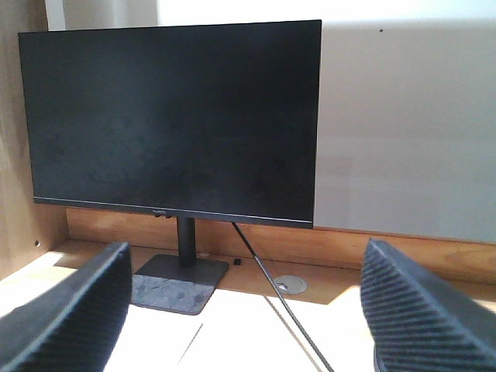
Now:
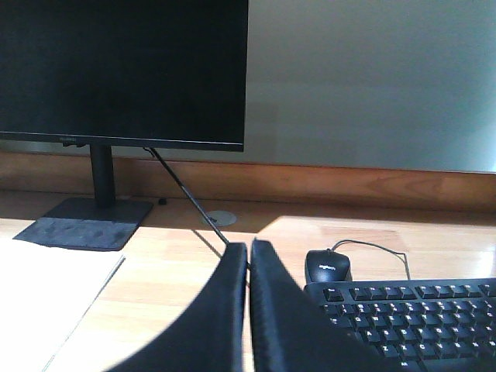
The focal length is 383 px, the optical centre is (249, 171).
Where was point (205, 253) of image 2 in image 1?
[276, 324]
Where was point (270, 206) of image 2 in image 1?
[342, 273]
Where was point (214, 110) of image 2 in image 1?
[285, 190]
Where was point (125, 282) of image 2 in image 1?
[202, 350]
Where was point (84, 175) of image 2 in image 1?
[171, 234]
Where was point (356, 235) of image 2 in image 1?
hidden
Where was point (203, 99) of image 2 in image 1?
[276, 180]
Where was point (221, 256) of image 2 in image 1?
[290, 329]
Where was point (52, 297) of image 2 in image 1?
[140, 360]
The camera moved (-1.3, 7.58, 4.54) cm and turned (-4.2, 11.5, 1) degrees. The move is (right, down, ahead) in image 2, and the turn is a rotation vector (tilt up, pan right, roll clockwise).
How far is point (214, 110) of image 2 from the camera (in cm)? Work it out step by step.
Same point in image 1: (285, 190)
Lens distortion: small
Corrected for the turn = (285, 190) rotated by (4.2, -11.5, -1) degrees = (208, 162)
Parallax in y = 162 - 110 = 52 px
Pixels from centre = 162 - 171 = -9 px
Depth = (focal length * move down - pixels from centre * move ahead) / parallax = (383 * 7.58 - (-9) * 4.54) / 52 = (2903.14 - (-40.86)) / 52 = 2944 / 52 = 56.6 cm
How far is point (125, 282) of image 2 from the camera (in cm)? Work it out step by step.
Same point in image 1: (202, 350)
Lens distortion: small
Corrected for the turn = (202, 350) rotated by (4.2, -11.5, -1) degrees = (127, 325)
Parallax in y = 325 - 282 = 43 px
Pixels from centre = 325 - 171 = 154 px
Depth = (focal length * move down - pixels from centre * move ahead) / parallax = (383 * 7.58 - 154 * 4.54) / 43 = (2903.14 - 699.16) / 43 = 2203.98 / 43 = 51.3 cm
